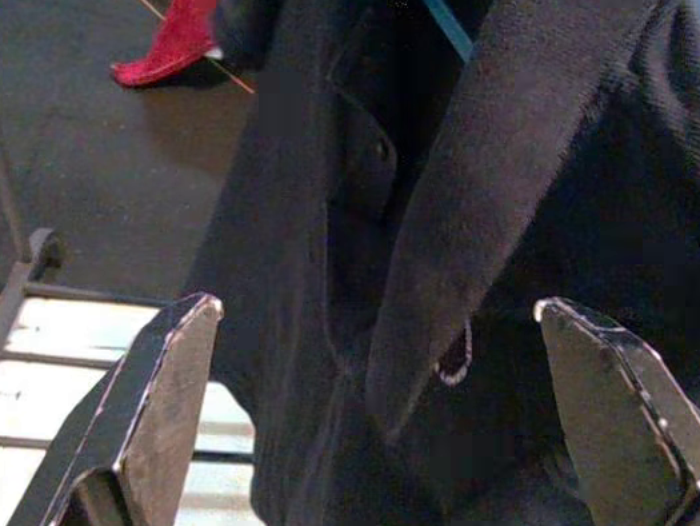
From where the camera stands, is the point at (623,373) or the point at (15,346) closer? the point at (623,373)
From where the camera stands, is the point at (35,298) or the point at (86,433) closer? the point at (86,433)
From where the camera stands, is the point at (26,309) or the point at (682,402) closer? the point at (682,402)
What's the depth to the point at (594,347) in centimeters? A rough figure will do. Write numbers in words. nine centimetres
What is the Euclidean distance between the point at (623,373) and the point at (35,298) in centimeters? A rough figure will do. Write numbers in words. ninety-three centimetres
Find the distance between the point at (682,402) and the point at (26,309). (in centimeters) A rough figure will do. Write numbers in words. ninety-four centimetres
